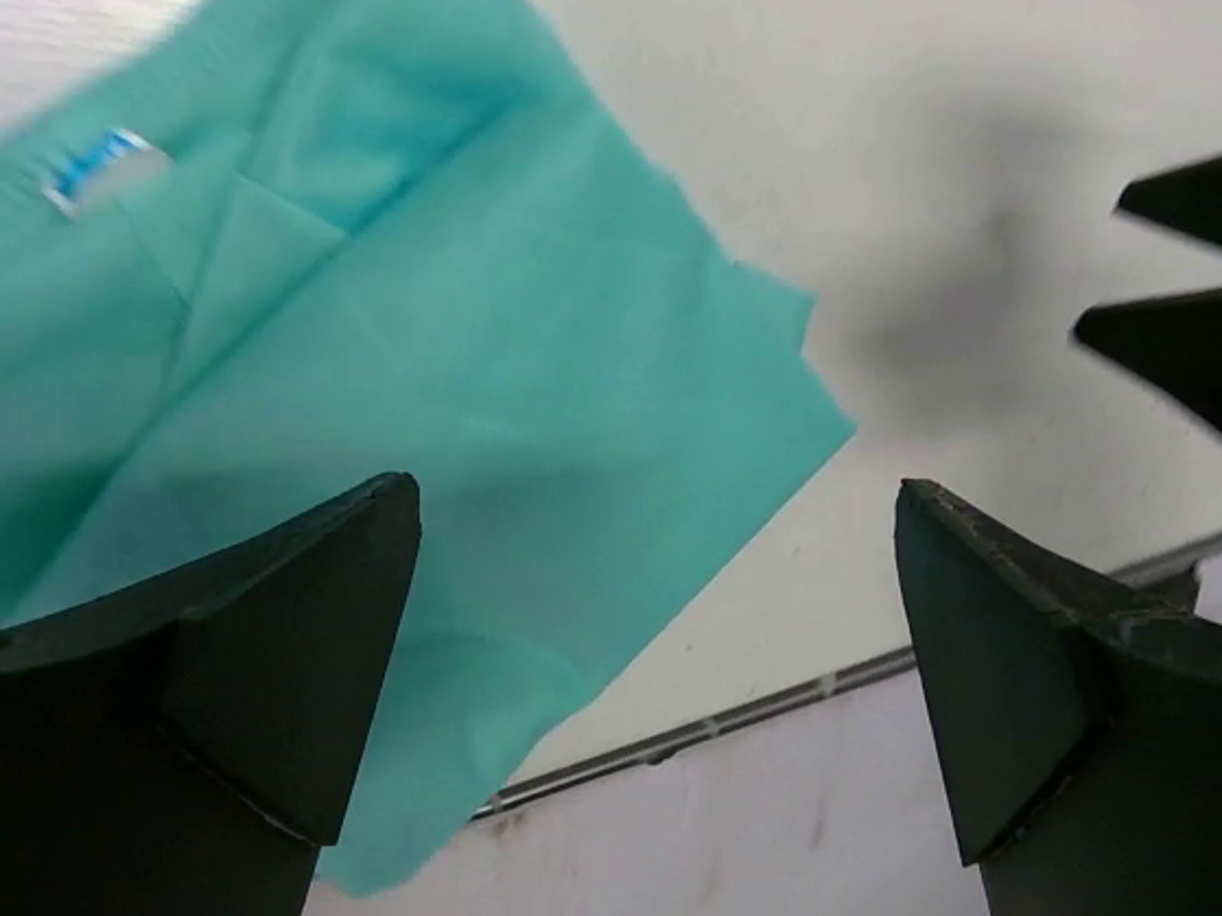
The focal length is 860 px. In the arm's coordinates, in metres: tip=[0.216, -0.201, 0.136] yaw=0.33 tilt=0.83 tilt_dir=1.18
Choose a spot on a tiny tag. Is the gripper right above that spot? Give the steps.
Tiny tag: at (99, 169)
Going straight down, the gripper lands at: (454, 377)
Gap right in the picture ≈ -0.069 m
Gap up in the picture ≈ 0.054 m
Picture right, in the arm's axes = (cos(yaw), sin(yaw)) = (cos(0.33), sin(0.33)) = (0.946, 0.324)
Picture up, in the arm's axes = (-sin(yaw), cos(yaw)) = (-0.324, 0.946)
Move = gap right × picture right + gap up × picture up = -0.069 × (0.946, 0.324) + 0.054 × (-0.324, 0.946) = (-0.083, 0.029) m
Target = tip + move = (0.216, -0.201) + (-0.083, 0.029) = (0.133, -0.172) m
Distance to move = √((-0.083)² + 0.029²) = 0.088 m
Lined up (within 0.02 m)? 0.088 ≥ 0.02, so no
